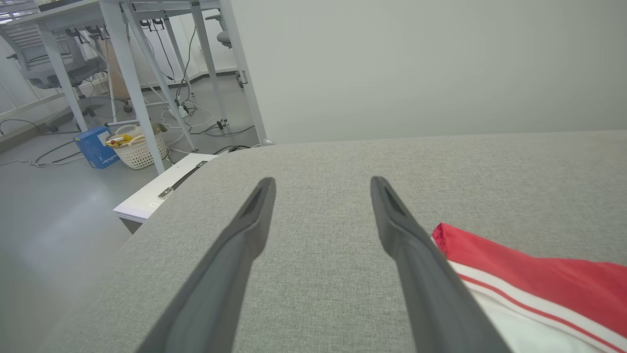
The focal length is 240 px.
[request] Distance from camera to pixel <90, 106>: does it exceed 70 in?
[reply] Yes
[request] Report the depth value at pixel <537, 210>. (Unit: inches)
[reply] 9.6 in
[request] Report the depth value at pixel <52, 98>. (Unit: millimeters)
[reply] 2174 mm
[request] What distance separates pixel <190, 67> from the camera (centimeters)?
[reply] 265.5 cm
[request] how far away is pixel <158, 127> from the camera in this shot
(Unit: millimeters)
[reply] 1360 mm
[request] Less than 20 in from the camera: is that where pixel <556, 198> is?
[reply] Yes
